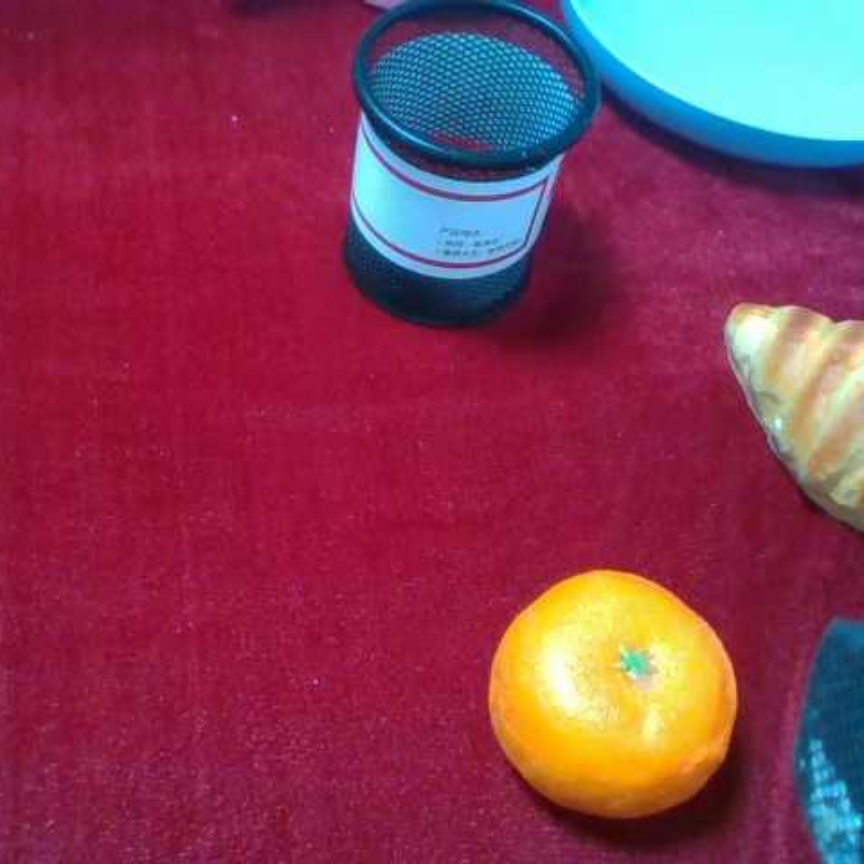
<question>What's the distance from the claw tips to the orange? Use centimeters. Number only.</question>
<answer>21.5</answer>
